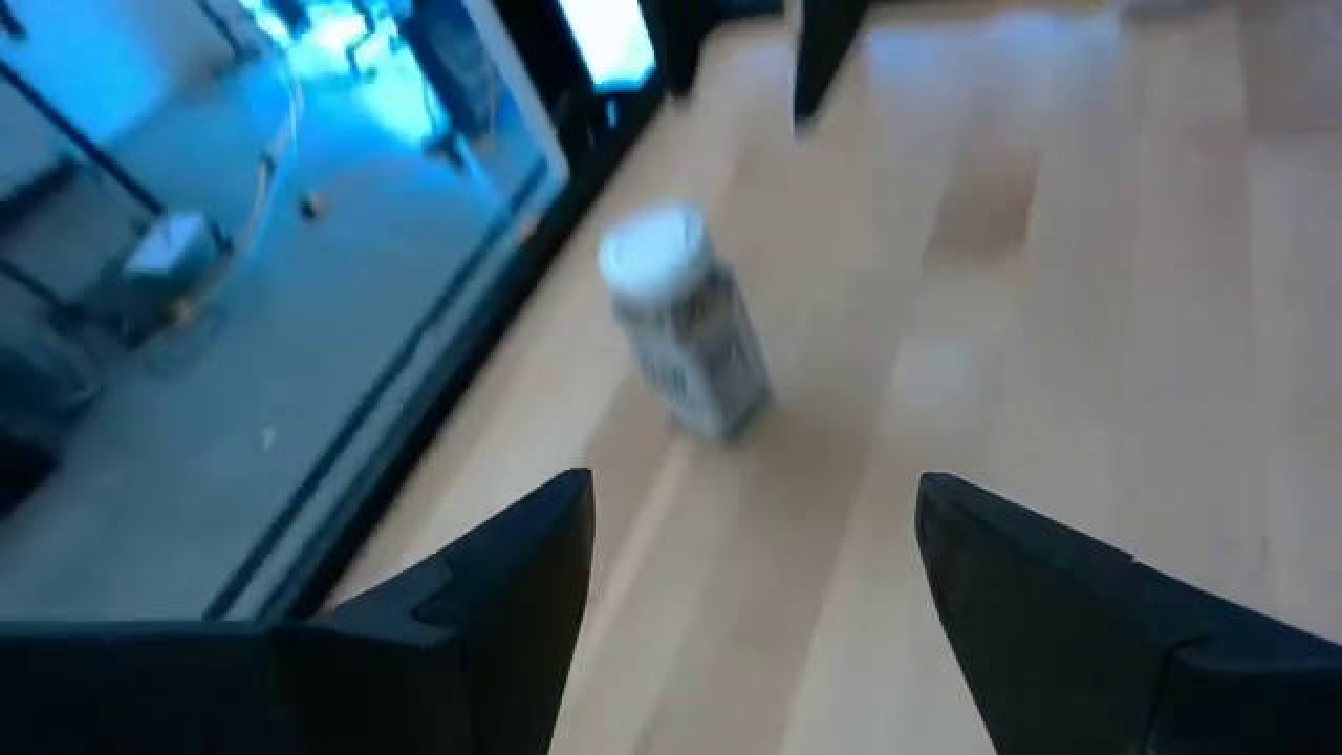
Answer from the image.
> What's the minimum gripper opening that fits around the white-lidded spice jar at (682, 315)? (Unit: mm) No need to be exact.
50
